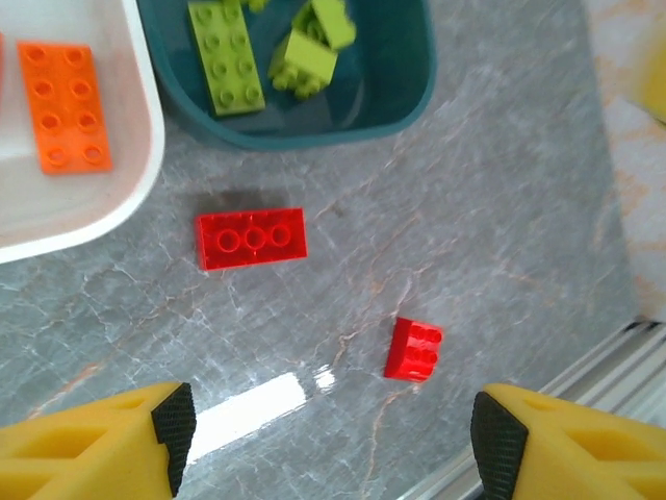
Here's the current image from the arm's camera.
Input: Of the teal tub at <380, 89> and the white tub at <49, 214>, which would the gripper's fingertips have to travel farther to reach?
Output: the teal tub
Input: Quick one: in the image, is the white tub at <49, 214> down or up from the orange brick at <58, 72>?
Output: down
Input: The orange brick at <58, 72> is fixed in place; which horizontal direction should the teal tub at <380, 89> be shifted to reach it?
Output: left
